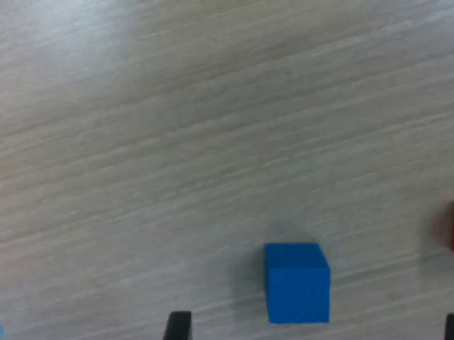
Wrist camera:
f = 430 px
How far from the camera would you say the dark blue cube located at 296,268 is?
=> About 179 millimetres.
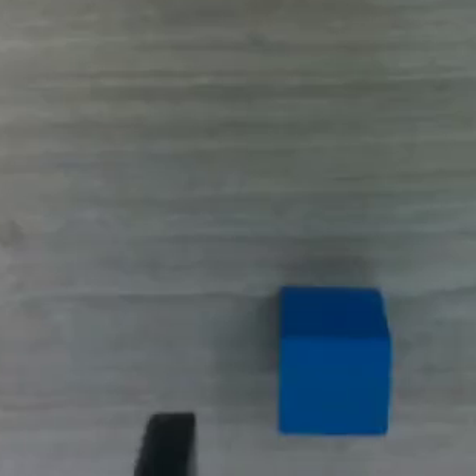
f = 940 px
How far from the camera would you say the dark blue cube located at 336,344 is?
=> About 212 millimetres.
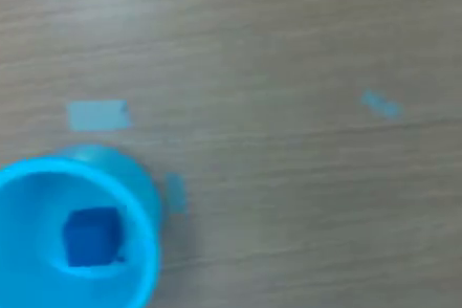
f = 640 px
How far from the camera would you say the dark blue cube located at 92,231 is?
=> About 355 millimetres.
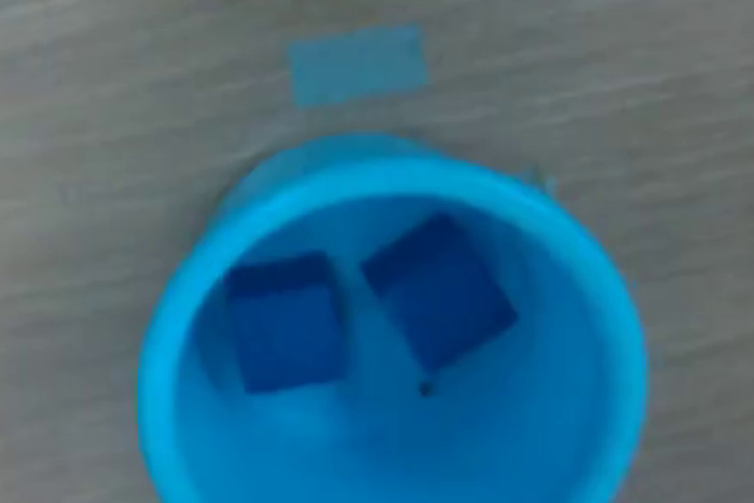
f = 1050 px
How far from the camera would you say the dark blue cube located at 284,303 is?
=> About 247 millimetres.
